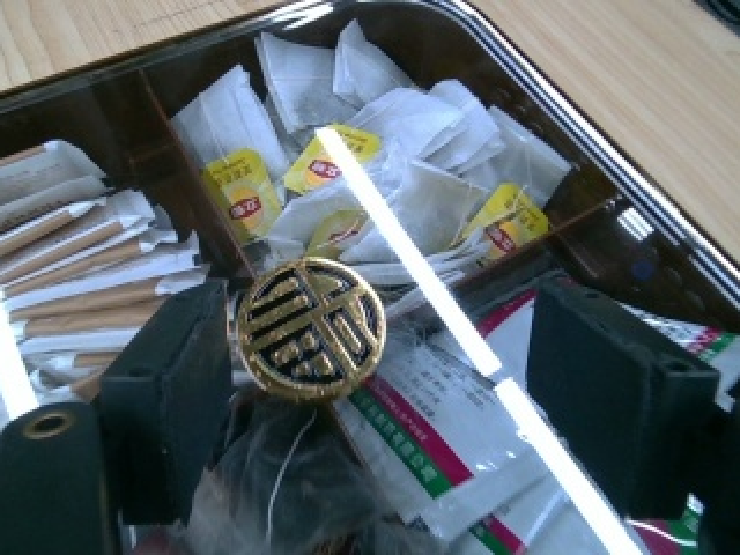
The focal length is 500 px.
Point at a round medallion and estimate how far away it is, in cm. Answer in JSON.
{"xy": [311, 315], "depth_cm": 12.3}
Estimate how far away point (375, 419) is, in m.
0.154
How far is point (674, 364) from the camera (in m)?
0.068
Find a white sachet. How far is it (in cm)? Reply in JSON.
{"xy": [368, 75], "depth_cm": 20.4}
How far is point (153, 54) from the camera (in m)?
0.179
